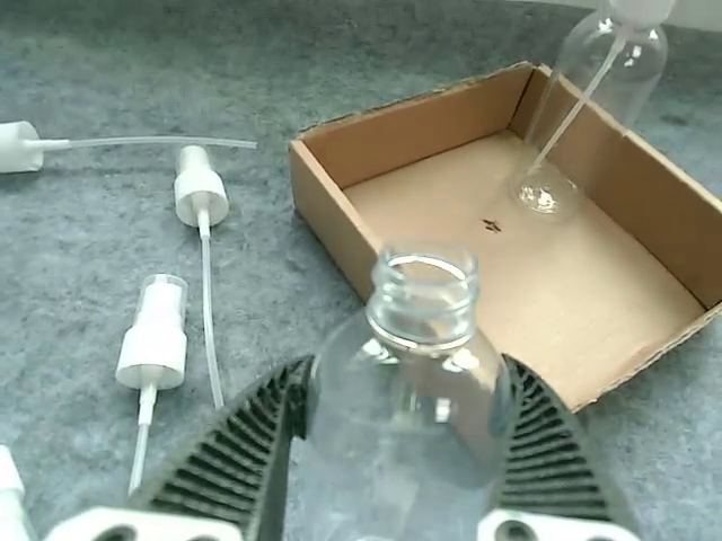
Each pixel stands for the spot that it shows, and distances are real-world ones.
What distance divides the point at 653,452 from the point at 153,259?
0.226 meters

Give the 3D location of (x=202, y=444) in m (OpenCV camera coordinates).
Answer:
(-0.031, 0.031, 0.091)

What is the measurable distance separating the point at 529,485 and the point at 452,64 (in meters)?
0.325

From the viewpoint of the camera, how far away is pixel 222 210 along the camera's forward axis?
24.2 cm

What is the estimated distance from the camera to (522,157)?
261mm

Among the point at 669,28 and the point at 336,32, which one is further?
the point at 669,28

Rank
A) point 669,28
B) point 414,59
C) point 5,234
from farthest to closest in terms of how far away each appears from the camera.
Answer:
1. point 669,28
2. point 414,59
3. point 5,234

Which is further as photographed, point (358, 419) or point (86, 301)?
point (86, 301)

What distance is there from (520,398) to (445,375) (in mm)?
18

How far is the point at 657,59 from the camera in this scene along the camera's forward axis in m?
0.208

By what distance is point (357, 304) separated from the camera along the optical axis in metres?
0.230

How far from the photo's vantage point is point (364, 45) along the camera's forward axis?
1.171ft

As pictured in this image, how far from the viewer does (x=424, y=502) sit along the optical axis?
0.339ft

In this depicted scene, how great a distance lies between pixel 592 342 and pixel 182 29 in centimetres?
32.2

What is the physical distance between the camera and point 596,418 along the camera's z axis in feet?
0.685

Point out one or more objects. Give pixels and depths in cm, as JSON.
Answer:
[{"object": "cardboard box", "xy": [333, 220], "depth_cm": 21.9}, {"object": "capped bottle", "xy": [609, 58], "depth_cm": 20.9}]

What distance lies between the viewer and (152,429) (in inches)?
7.33

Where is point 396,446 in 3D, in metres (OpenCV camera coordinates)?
(0.004, 0.035, 0.101)
